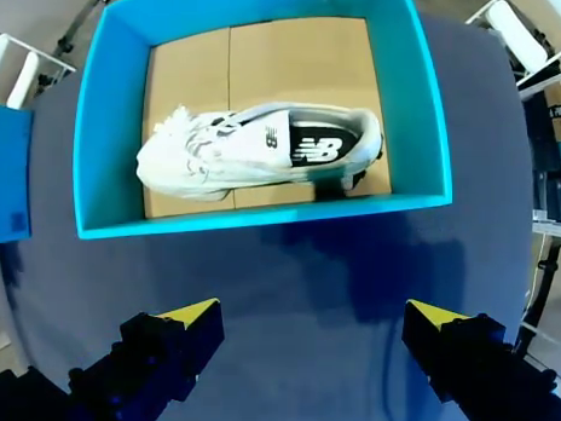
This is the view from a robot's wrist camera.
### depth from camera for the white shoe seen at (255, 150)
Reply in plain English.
22.5 centimeters or so.

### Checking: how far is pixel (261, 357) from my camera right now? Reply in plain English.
The camera is 35.1 centimeters from pixel (261, 357).

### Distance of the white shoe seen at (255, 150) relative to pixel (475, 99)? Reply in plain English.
I'd say 37.4 centimeters.

